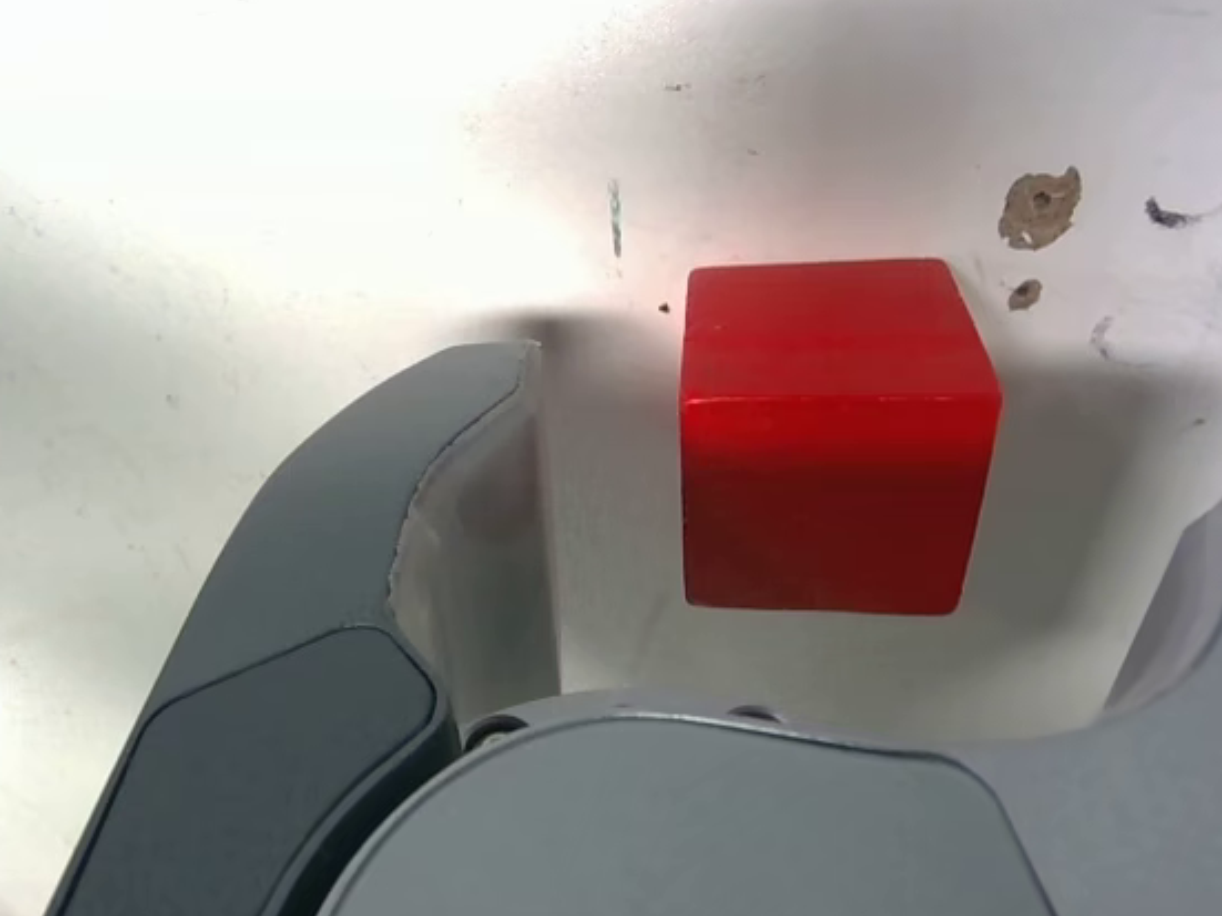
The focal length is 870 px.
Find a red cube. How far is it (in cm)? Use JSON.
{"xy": [841, 398], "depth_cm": 10.7}
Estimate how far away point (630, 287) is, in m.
0.149
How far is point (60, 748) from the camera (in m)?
0.281
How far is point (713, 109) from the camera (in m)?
0.130
